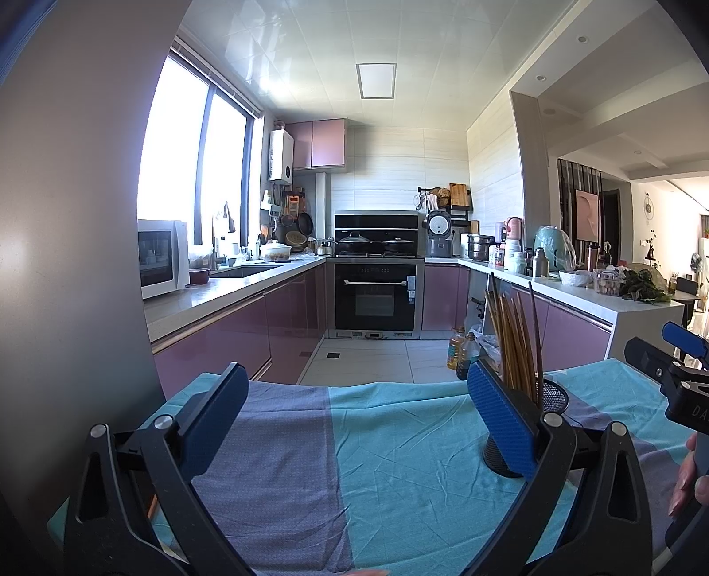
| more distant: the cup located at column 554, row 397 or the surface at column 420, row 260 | the surface at column 420, row 260 |
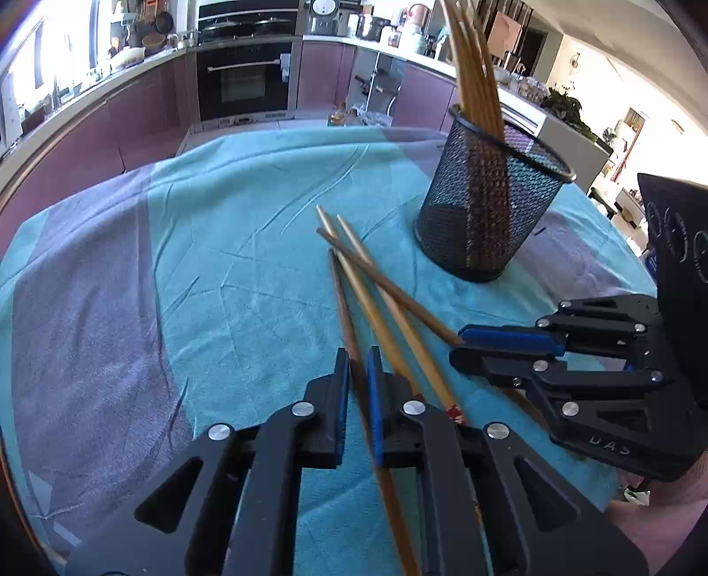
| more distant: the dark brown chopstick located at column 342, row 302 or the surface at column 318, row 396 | the dark brown chopstick located at column 342, row 302 |
